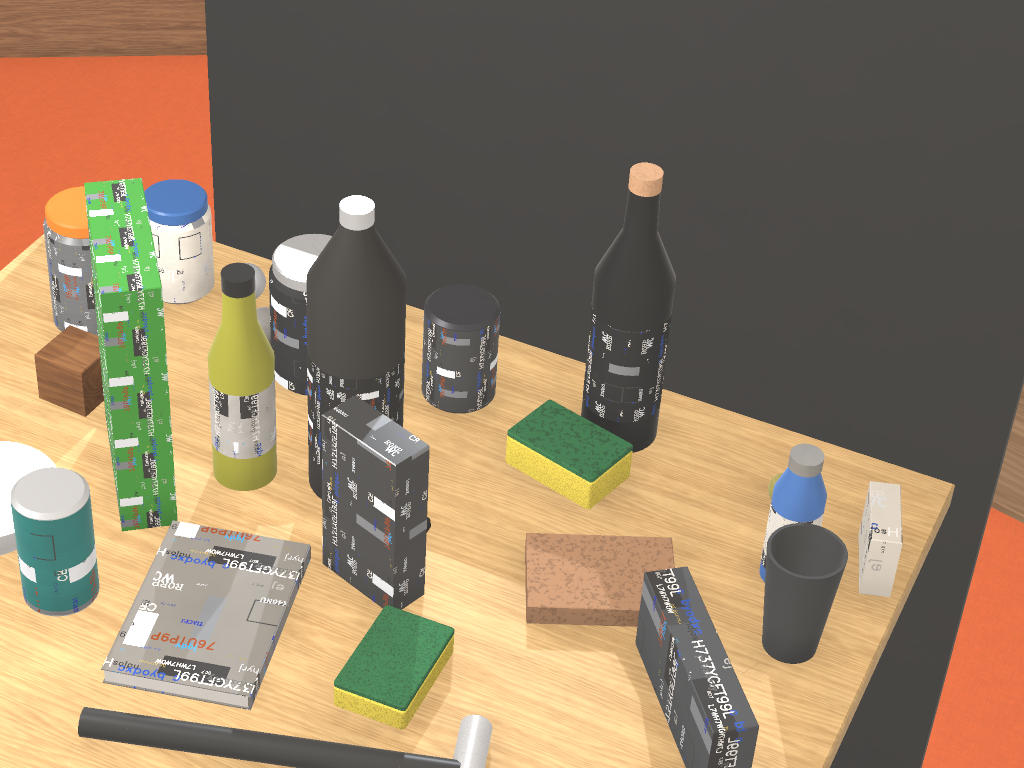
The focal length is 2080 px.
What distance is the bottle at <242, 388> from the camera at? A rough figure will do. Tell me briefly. Its depth is about 1.9 meters.
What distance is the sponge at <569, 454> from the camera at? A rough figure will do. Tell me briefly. Its depth is about 2.0 meters.
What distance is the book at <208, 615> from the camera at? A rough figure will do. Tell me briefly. Its depth is about 1.8 meters.
